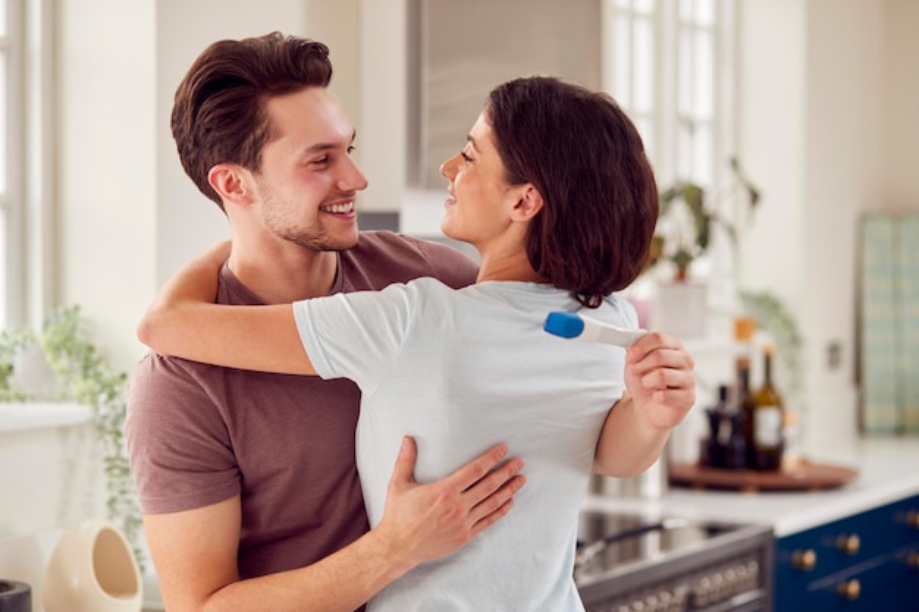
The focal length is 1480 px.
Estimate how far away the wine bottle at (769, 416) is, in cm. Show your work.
Edge pixels: (768, 347), (768, 470)
Physical size ≈ 34.9 cm
Size in pixels = 470 − 347 = 123 px
Depth = focal length × physical size / size in pixels = 1480 × 34.9 / 123 = 419.9 cm
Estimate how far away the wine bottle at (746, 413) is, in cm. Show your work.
Edge pixels: (745, 358), (745, 468)
Physical size ≈ 31.1 cm
Size in pixels = 468 − 358 = 110 px
Depth = focal length × physical size / size in pixels = 1480 × 31.1 / 110 = 418.4 cm
